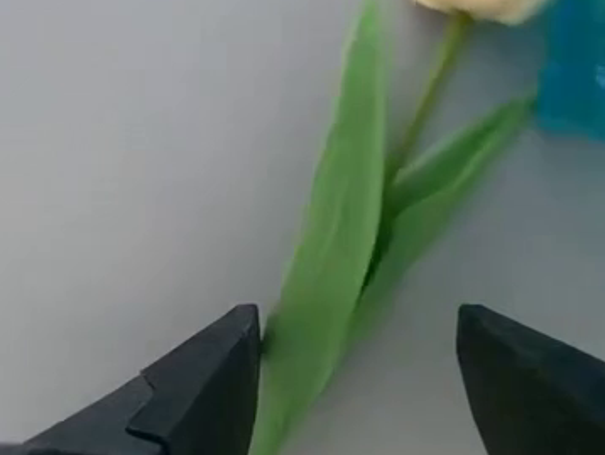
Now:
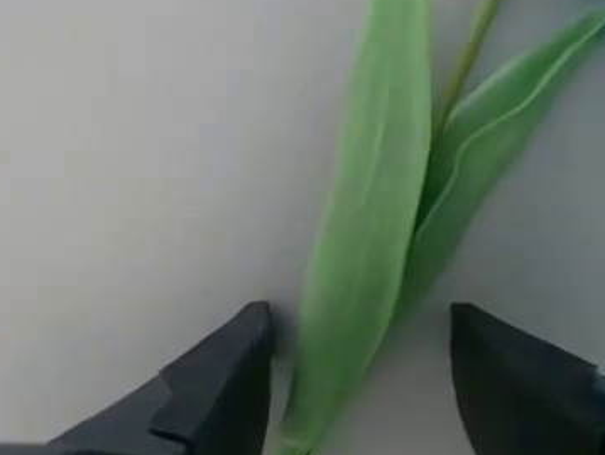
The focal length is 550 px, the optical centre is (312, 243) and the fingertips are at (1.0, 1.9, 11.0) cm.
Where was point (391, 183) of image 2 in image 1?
[351, 233]
